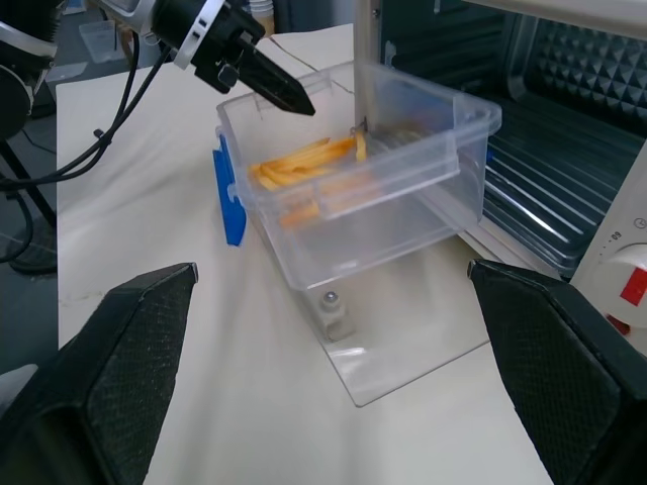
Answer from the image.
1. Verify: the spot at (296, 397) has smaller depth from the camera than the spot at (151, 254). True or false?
true
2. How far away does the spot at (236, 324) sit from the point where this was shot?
roughly 0.283 meters
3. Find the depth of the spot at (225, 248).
roughly 0.343 meters
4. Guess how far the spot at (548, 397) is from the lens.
roughly 0.069 meters
